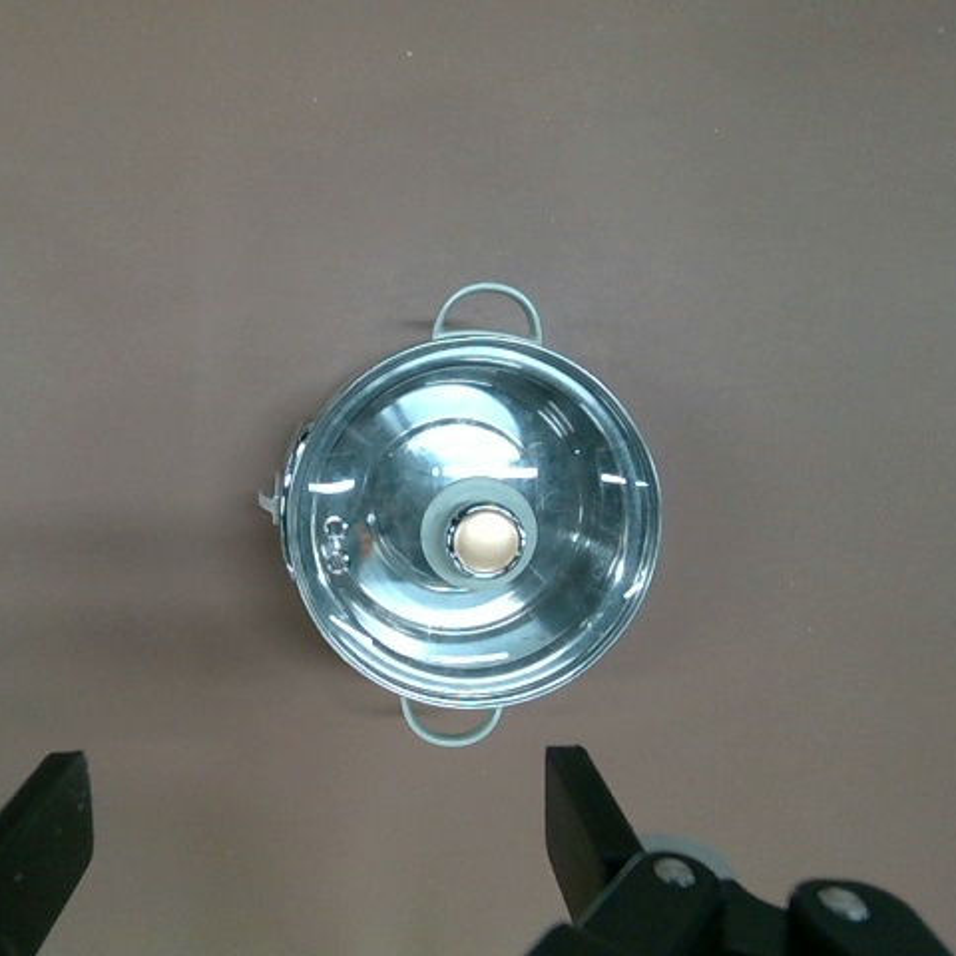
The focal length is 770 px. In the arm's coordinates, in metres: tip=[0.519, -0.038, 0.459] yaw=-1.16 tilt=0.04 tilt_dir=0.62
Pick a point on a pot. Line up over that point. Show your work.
Pot: pixel (465, 508)
Where the gripper would land: (355, 515)
Error right in the picture ≈ 0.072 m
Error up in the picture ≈ 0.017 m
Picture right, in the arm's axes = (cos(yaw), sin(yaw)) = (cos(-1.16), sin(-1.16)) = (0.399, -0.917)
Picture up, in the arm's axes = (-sin(yaw), cos(yaw)) = (0.917, 0.399)
Move = error right × picture right + error up × picture up = 0.072 × (0.399, -0.917) + 0.017 × (0.917, 0.399) = (0.044, -0.059) m
New position = tip + move = (0.519, -0.038) + (0.044, -0.059) = (0.563, -0.097) m
Length of the move = √(0.044² + (-0.059)²) = 0.074 m
Lined up before moving (within 0.02 m)? 0.074 ≥ 0.02, so no
